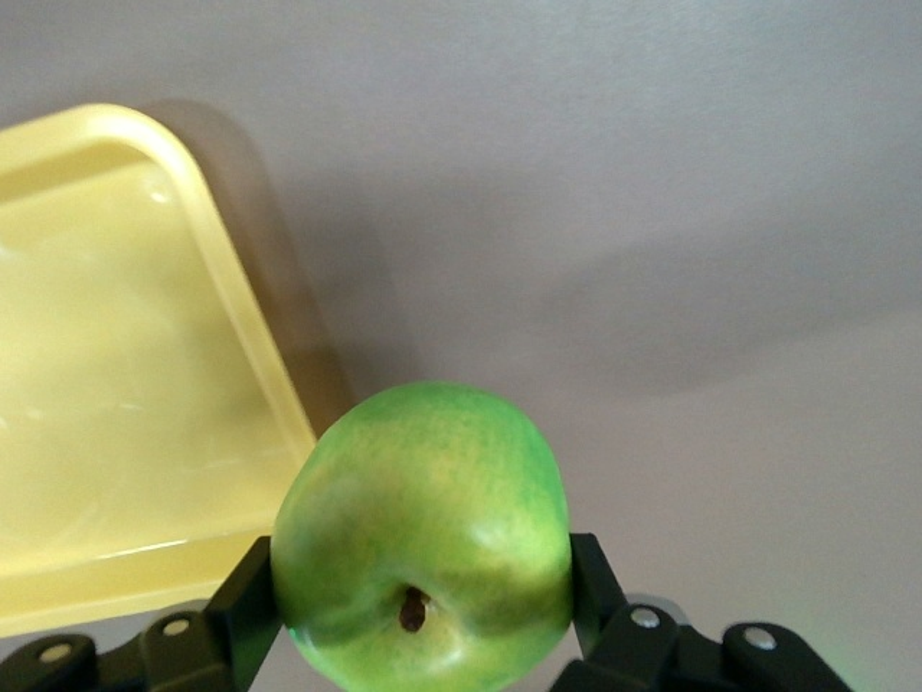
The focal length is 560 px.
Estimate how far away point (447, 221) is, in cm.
26.7
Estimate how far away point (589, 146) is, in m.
0.250
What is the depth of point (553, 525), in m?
0.136
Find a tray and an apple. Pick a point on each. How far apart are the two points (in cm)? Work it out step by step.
Tray: at (131, 376), depth ~ 30.2 cm
Apple: at (427, 528), depth ~ 12.3 cm
Offset in the image plane ~ 17.5 cm
Depth offset = 30.2 - 12.3 = 17.9 cm
Straight-line distance = sqrt(offset in the image plane**2 + depth offset**2) = sqrt(17.5**2 + 17.9**2) = 25.0 cm
